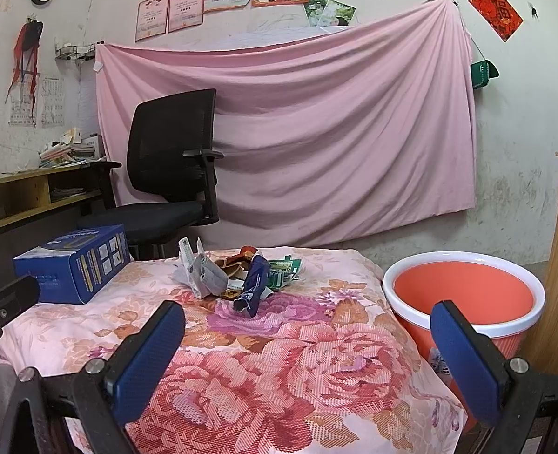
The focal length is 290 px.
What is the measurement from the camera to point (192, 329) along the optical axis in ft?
0.878

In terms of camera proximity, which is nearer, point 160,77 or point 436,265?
point 436,265

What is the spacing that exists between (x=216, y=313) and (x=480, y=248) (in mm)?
1521

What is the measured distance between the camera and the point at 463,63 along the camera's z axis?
3.258 ft

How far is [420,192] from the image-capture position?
120.1cm

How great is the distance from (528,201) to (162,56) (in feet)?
6.962

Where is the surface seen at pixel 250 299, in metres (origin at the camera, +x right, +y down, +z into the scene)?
(-0.032, 0.079, 0.307)

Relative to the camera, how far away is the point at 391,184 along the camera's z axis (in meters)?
1.194

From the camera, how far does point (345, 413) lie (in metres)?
0.156

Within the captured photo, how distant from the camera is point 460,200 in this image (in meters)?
1.159

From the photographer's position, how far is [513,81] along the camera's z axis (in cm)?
102.8

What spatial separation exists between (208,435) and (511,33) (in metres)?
2.032

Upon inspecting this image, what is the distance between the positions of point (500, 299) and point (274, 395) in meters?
0.459

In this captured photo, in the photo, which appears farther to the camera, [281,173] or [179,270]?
[281,173]

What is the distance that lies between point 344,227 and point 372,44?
86.9cm

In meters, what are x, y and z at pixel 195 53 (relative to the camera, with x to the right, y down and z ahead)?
(-0.404, -0.794, 1.107)

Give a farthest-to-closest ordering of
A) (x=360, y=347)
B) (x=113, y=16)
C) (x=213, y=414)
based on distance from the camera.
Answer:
1. (x=113, y=16)
2. (x=360, y=347)
3. (x=213, y=414)

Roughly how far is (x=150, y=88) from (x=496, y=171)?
1826 mm

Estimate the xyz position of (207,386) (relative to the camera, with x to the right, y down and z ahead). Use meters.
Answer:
(-0.055, 0.119, 0.185)

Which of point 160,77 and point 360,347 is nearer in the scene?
point 360,347

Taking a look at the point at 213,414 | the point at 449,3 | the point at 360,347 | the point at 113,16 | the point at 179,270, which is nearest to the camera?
the point at 213,414

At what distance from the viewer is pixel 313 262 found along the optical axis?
50.6cm

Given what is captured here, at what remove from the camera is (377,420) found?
149mm
